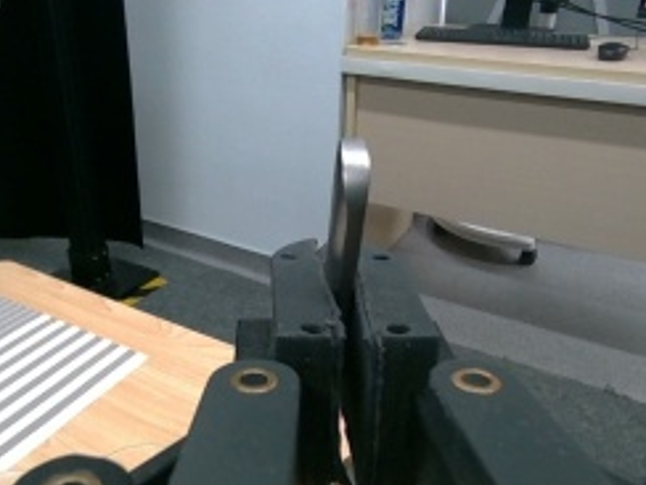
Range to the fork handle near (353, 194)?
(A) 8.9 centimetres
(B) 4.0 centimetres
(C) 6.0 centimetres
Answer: A
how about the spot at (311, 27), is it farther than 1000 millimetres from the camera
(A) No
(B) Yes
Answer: B
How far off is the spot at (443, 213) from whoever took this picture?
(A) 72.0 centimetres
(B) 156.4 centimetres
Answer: B
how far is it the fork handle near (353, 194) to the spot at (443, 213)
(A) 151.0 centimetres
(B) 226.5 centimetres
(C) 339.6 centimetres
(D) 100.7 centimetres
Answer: A
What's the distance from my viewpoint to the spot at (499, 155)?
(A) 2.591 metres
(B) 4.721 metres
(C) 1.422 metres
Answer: C
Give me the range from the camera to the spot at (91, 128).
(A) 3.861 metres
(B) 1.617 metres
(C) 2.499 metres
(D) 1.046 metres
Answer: B
